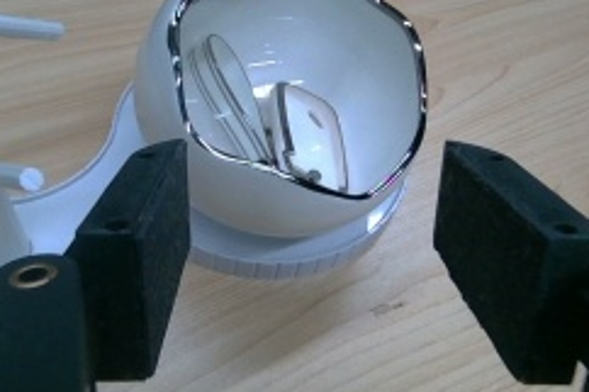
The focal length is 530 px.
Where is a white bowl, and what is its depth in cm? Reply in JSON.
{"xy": [278, 79], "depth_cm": 28.2}
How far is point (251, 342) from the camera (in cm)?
24.0
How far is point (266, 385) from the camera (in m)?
0.229
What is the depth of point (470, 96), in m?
0.362
